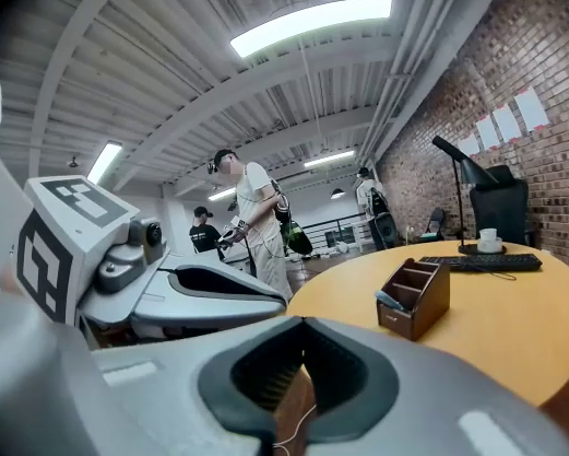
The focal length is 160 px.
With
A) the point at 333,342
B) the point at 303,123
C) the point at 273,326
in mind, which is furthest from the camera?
the point at 303,123

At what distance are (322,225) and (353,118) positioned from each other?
2.856 metres

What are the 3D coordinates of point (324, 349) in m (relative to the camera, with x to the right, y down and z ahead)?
(0.020, 0.064, 0.073)

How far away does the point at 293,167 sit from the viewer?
4585mm

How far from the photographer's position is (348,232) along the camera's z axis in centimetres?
436.6

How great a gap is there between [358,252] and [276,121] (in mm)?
3472

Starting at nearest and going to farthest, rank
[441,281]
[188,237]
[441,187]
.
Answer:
[441,281]
[441,187]
[188,237]

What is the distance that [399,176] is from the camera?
10.099 ft

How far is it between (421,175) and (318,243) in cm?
312.6

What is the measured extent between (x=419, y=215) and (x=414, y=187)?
56.2 centimetres

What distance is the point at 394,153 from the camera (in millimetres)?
2969

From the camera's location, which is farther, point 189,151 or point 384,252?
point 189,151

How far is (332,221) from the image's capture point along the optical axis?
14.866 feet

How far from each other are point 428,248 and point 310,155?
432.7cm

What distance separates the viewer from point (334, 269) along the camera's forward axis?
84.0 cm

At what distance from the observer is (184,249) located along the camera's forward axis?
13.232ft

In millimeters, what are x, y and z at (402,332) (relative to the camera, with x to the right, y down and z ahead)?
(229, 209, 242)

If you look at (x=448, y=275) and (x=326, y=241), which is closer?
(x=448, y=275)

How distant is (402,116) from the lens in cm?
216.5

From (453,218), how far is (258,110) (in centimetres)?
336.4

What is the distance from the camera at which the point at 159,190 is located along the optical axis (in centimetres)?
373.4

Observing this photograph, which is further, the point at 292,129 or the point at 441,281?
the point at 292,129

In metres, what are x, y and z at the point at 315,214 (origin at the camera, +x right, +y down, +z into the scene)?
(0.891, -0.389, 4.764)
